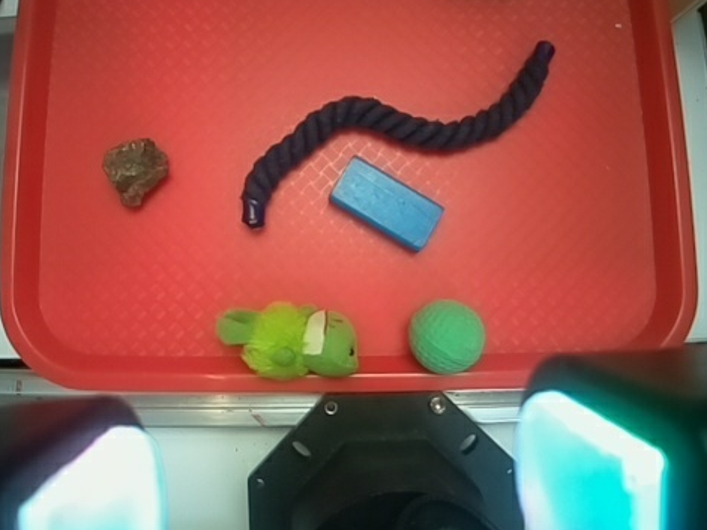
I'd like the distance from the camera to the rock located at (x=134, y=171). Report lengths in cm. 26.4 cm
What's the z-distance of the spot at pixel (x=703, y=237) from the camera (cm)? 29.8 cm
Let me check the distance from the spot at pixel (x=138, y=274) to the rock located at (x=134, y=171). Report lengths in cm. 5.9 cm
